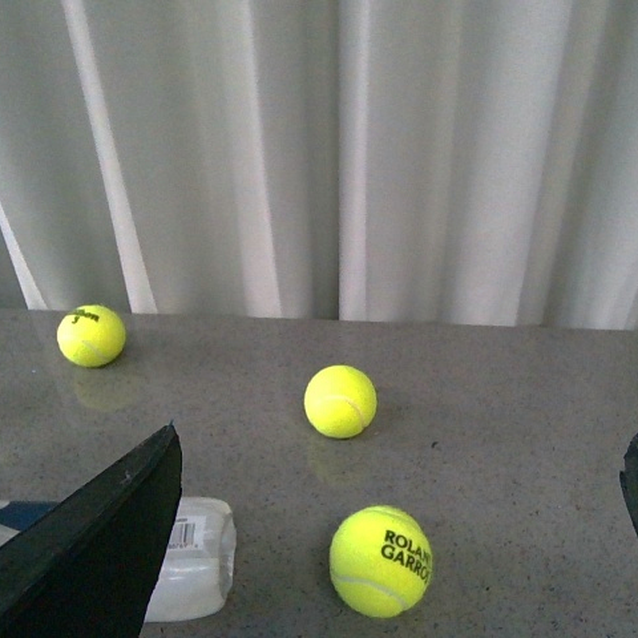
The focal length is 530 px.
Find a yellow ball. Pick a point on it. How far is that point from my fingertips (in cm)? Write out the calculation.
Where the fingertips would meet: pixel (392, 444), depth ≈ 10.0 cm
Yellow ball: pixel (380, 552), depth ≈ 32.7 cm
Forward = object depth − fingertip depth = 32.7 − 10.0 = 22.7 cm
Right of the fingertips ≈ 1.1 cm
Down from the fingertips ≈ 11.8 cm
Straight-line distance = √(forward² + right² + down²) = √(22.7² + 1.1² + 11.8²) = 25.6 cm
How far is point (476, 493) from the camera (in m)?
0.45
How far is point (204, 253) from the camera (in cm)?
69.8
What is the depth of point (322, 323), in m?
0.69
